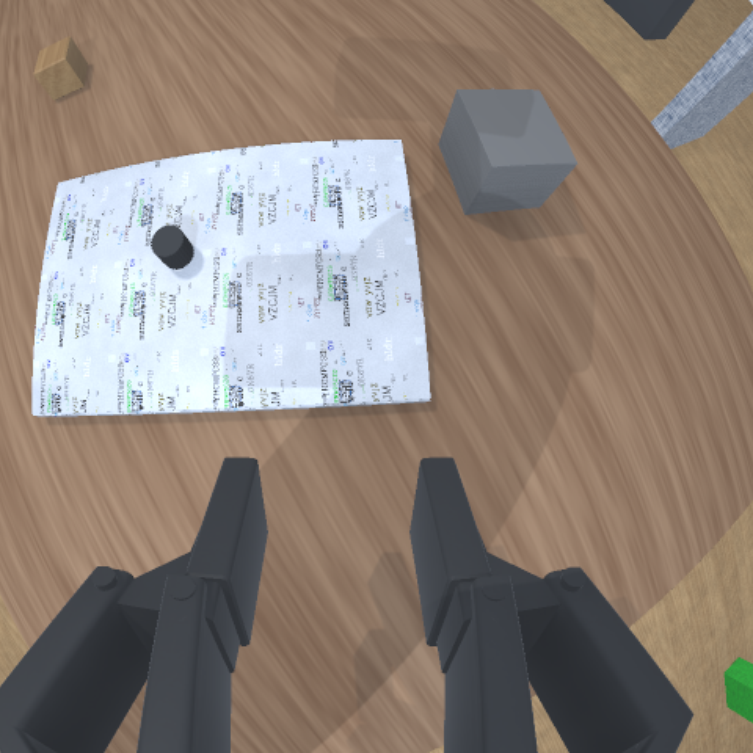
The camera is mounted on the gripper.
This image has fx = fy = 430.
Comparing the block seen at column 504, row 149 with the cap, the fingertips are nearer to the cap.
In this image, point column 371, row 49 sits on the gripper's right.
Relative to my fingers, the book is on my left.
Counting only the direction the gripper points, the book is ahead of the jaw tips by 119 mm.
